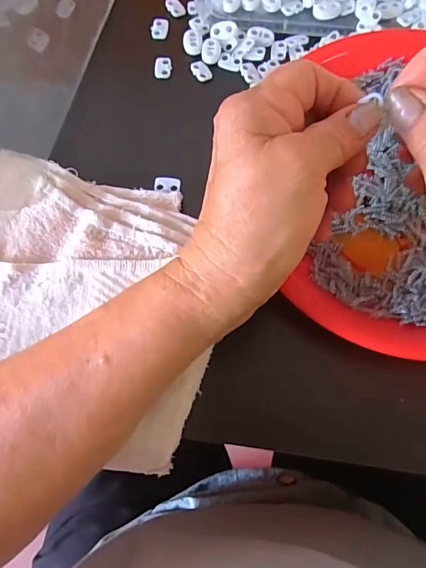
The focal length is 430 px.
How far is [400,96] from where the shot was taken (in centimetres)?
19.9

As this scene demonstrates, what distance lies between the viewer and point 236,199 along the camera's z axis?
0.599 ft

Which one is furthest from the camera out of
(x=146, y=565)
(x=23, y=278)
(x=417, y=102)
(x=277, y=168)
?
(x=23, y=278)

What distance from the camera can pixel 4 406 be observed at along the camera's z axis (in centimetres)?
19.8

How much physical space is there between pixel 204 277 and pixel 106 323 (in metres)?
0.052

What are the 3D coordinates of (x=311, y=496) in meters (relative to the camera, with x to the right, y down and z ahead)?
(0.086, 0.185, 0.375)

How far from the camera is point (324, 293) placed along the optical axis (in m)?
0.270

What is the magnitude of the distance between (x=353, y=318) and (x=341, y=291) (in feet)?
0.060

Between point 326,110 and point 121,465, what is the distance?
22.3cm

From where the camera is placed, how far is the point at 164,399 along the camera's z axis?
9.78 inches

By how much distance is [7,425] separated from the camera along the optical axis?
0.194 metres

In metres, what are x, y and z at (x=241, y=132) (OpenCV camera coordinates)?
(0.012, -0.064, 0.181)

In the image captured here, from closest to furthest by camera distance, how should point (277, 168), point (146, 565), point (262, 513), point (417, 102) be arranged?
point (277, 168) → point (417, 102) → point (146, 565) → point (262, 513)

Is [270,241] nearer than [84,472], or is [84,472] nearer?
[270,241]

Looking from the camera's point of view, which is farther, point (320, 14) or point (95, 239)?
point (320, 14)

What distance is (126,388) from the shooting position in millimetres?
201

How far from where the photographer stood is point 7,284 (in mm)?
269

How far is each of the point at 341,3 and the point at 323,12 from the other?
0.68 inches

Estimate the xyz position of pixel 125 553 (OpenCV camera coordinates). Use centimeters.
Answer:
(-5.2, 16.0, 25.6)

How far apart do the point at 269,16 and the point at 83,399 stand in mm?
326

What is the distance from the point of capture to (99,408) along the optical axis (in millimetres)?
200
